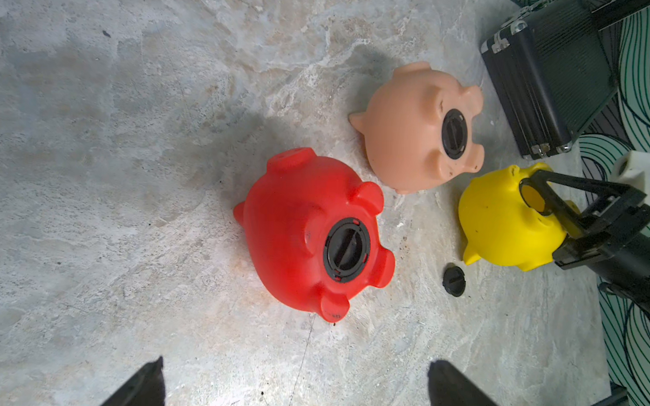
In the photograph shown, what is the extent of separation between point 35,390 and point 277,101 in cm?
28.7

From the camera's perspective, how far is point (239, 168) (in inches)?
10.29

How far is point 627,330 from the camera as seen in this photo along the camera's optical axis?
2.112ft

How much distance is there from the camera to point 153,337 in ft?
0.678

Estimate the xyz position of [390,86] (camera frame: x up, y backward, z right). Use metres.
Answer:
(0.105, -0.285, 0.061)

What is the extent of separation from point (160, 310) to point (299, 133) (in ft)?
0.662

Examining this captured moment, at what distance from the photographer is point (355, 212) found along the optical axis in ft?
0.664

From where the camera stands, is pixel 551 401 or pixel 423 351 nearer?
pixel 423 351

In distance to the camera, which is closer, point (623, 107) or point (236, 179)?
point (236, 179)

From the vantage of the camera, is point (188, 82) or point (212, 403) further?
point (188, 82)

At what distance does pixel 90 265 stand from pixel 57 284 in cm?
2.2

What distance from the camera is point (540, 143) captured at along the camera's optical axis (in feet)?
1.683

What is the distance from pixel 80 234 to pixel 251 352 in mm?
163

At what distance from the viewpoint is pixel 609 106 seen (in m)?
0.700

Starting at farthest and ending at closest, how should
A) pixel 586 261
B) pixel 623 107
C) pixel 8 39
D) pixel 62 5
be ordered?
pixel 623 107, pixel 586 261, pixel 62 5, pixel 8 39

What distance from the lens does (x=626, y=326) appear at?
645 millimetres

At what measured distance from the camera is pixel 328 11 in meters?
0.347

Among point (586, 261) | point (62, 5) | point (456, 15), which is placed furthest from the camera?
point (456, 15)

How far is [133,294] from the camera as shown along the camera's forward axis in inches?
8.00

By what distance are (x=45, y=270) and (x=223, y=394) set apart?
161mm

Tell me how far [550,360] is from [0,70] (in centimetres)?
76.3

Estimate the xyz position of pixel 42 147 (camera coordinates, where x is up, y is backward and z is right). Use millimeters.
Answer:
(38, -185, -203)

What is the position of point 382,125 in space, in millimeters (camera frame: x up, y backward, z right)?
(68, -277, 52)
